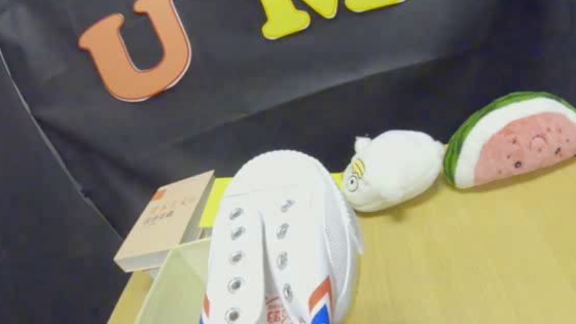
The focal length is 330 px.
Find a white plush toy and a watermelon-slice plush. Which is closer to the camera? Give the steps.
White plush toy: pixel (394, 167), depth ≈ 54.9 cm
Watermelon-slice plush: pixel (527, 131), depth ≈ 47.3 cm
Comparison: 47.3 < 54.9
Closer to the camera: watermelon-slice plush
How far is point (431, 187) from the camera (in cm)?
63.5
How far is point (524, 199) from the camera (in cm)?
50.3
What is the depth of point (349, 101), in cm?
78.4
